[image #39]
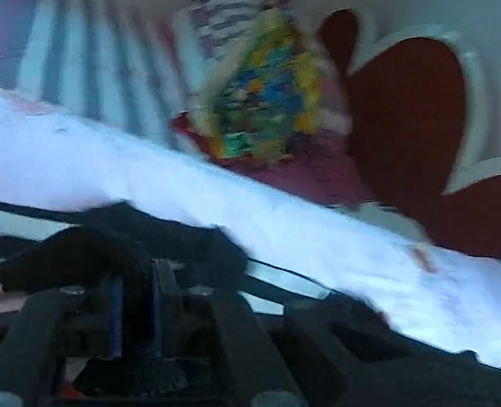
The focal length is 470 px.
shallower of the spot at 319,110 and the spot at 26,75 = spot at 26,75
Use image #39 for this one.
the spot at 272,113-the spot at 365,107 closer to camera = spot at 272,113
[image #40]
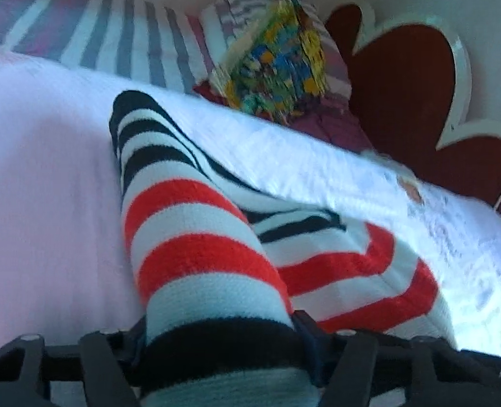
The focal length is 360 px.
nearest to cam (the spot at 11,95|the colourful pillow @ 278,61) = spot at 11,95
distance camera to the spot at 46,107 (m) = 0.27
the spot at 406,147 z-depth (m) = 1.30
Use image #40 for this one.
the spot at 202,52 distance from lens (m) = 1.30
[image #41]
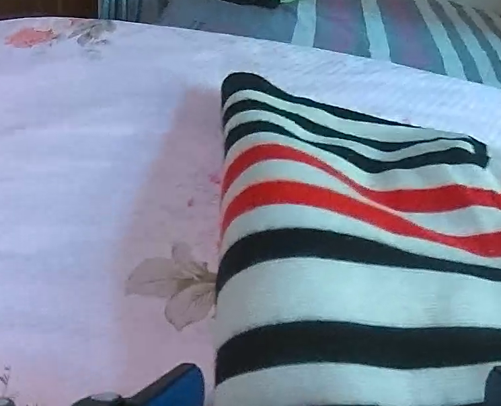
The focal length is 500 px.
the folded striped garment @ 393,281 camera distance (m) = 0.20
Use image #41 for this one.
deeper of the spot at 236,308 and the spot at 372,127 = spot at 372,127
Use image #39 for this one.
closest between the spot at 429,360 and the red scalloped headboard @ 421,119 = spot at 429,360
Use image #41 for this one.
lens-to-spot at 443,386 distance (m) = 0.17
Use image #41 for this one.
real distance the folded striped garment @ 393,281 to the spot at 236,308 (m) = 0.07
